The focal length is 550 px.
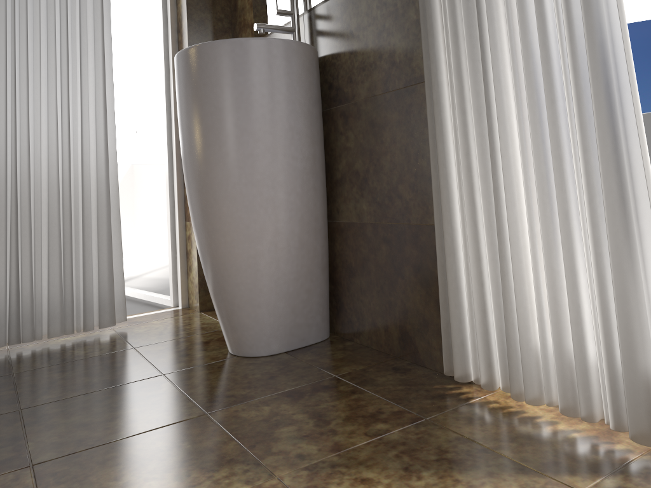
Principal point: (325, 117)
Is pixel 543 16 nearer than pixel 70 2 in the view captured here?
Yes

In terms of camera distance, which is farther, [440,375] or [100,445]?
[440,375]

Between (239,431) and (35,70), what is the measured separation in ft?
4.85

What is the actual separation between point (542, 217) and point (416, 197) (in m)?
0.42

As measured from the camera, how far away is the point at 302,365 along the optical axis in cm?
146

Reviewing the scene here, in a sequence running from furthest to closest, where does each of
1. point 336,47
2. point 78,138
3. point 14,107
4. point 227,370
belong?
1. point 78,138
2. point 14,107
3. point 336,47
4. point 227,370

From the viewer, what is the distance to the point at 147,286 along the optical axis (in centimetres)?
258

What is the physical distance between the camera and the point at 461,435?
39.8 inches

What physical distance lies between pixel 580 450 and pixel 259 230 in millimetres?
890

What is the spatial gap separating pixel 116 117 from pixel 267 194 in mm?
1695

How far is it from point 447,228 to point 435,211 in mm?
56

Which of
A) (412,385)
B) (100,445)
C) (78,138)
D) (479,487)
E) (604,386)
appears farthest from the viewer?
(78,138)

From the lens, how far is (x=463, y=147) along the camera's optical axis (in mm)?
1201

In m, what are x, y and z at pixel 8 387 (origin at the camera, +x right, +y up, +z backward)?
(-0.84, -0.72, -1.45)

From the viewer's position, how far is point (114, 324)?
1973mm

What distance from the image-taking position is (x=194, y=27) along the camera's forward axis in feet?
7.76

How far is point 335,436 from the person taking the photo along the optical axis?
1.04 meters

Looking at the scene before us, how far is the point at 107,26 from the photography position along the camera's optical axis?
2.16m

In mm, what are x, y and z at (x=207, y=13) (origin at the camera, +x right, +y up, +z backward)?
(-517, 459, -2407)

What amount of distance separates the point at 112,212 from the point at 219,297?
72cm

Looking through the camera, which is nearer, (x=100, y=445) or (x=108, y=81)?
(x=100, y=445)

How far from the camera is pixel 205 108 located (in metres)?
1.55

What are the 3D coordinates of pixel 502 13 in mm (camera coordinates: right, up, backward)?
(374, 220, -1162)
